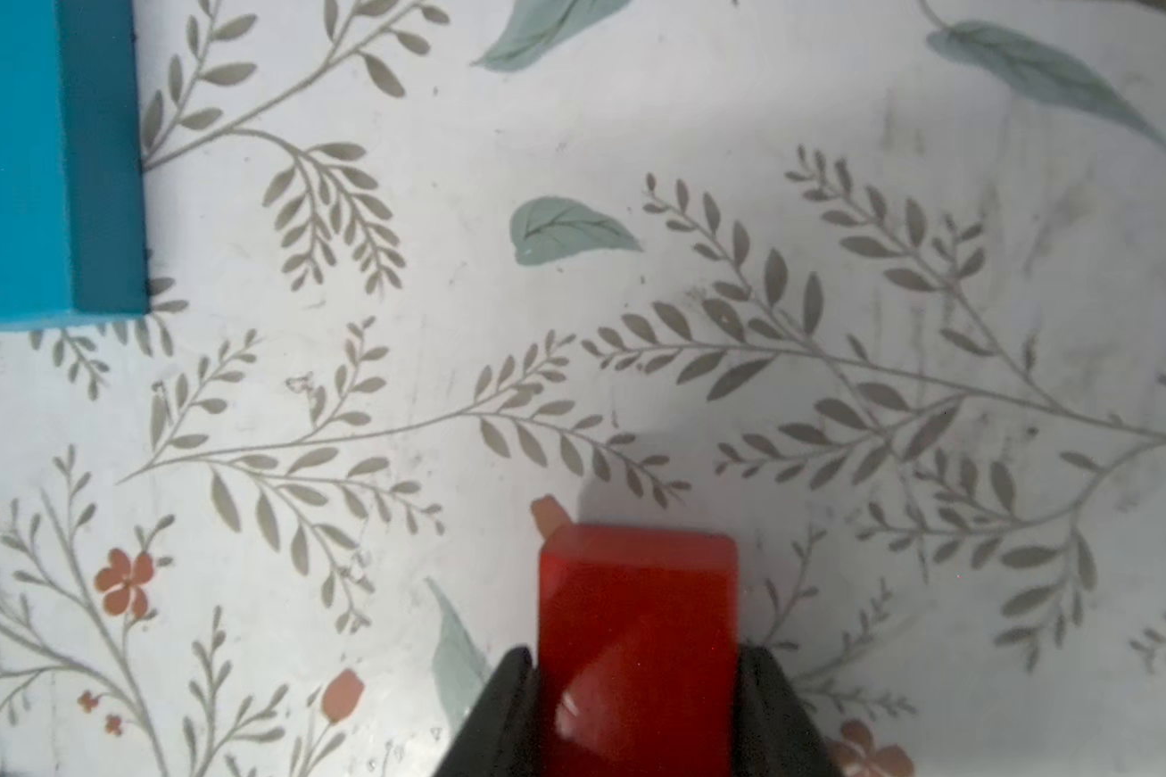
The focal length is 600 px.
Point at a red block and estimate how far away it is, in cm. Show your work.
Position in the image: (636, 589)
Edges: (539, 704), (732, 707)
Span in pixels = √((732 - 539)² + (707 - 704)²) = 193 px
Actual span ≈ 2.7 cm
Depth = focal length × actual span / span in pixels = 600 × 2.7 / 193 = 8.4 cm
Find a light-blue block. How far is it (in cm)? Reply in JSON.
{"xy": [23, 24], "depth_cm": 10.4}
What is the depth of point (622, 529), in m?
0.100
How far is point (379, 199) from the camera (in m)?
0.111
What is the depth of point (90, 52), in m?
0.109
